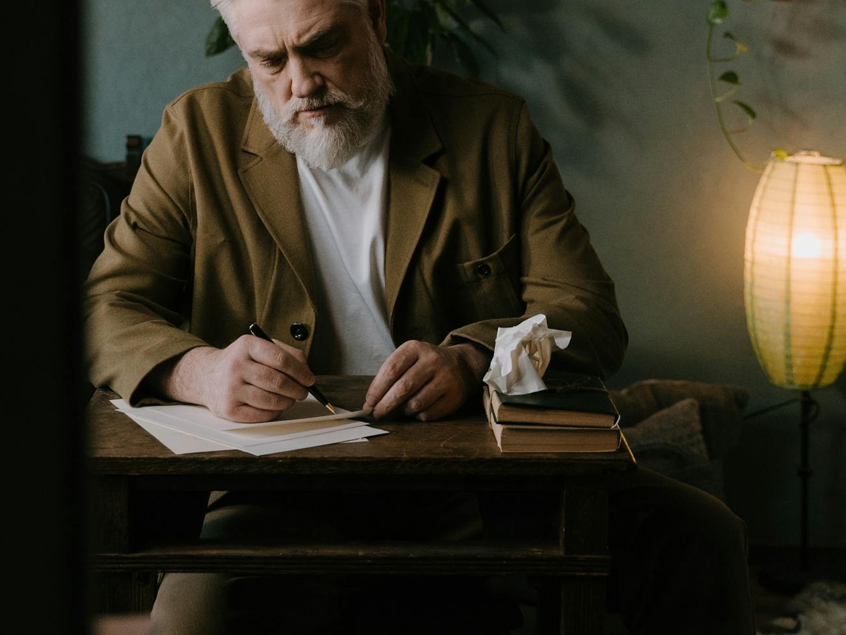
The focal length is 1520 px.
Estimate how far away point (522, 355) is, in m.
1.748
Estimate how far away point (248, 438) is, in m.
1.724
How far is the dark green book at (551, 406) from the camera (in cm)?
167.8
